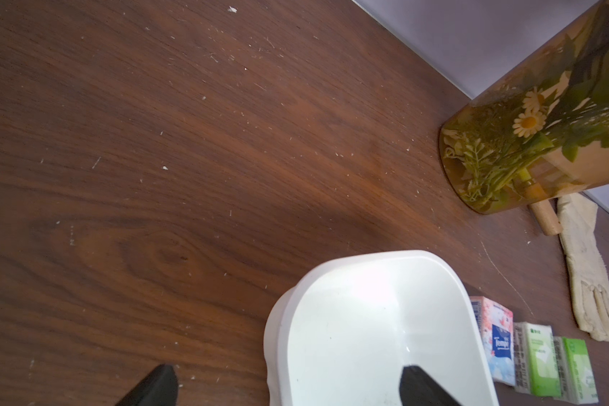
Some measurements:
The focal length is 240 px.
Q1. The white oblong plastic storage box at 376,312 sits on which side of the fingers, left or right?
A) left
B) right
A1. B

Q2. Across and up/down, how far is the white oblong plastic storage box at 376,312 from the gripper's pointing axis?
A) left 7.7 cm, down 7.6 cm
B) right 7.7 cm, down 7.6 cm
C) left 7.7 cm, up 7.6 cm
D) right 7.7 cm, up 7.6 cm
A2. B

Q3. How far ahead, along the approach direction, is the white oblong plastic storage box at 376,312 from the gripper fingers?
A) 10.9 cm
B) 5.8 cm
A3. A

